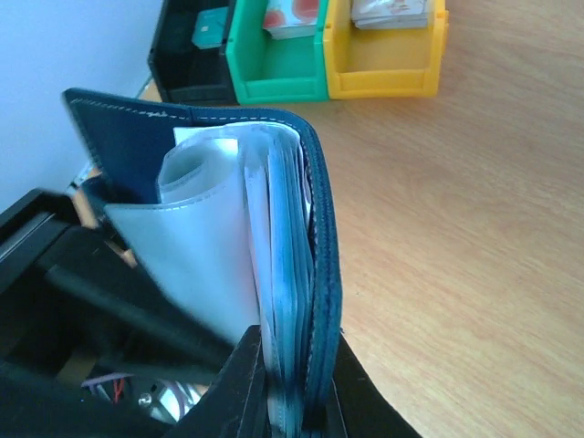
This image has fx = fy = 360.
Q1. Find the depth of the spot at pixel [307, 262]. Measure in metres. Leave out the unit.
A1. 0.083

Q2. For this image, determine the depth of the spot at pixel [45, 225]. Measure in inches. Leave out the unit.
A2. 4.8

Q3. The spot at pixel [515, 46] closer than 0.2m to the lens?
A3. No.

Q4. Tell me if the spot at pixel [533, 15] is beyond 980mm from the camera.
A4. No.

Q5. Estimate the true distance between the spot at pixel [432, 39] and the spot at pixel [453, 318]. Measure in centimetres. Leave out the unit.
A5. 27.5

